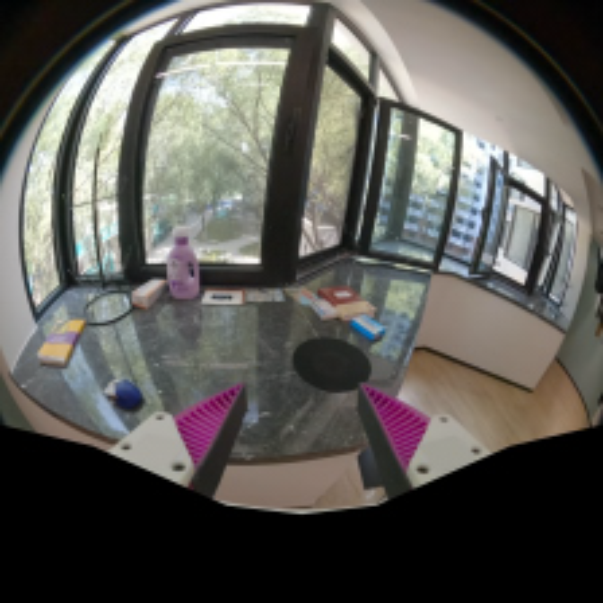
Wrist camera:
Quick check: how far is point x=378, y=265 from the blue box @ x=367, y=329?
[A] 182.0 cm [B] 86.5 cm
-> [B] 86.5 cm
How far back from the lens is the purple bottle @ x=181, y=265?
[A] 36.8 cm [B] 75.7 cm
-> [B] 75.7 cm
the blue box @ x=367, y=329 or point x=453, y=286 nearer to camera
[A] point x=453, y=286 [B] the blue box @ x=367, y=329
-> [B] the blue box @ x=367, y=329
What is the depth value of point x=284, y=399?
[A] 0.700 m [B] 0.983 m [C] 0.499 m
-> [C] 0.499 m
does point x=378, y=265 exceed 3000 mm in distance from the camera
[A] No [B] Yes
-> [A] No
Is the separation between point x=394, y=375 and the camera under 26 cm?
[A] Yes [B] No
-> [B] No
